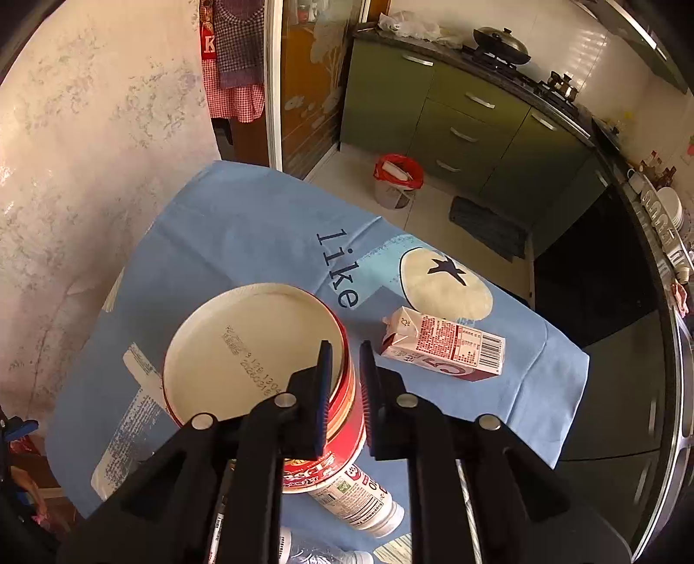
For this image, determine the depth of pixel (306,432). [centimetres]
approx. 6.8 centimetres

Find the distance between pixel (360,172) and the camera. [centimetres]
approx. 141.0 centimetres

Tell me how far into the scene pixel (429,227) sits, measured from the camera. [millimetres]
approx. 1313 millimetres

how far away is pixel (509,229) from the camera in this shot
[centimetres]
approx. 137.6 centimetres

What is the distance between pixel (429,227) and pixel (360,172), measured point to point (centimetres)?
approx. 49.4 centimetres

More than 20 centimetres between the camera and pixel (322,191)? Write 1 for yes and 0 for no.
1

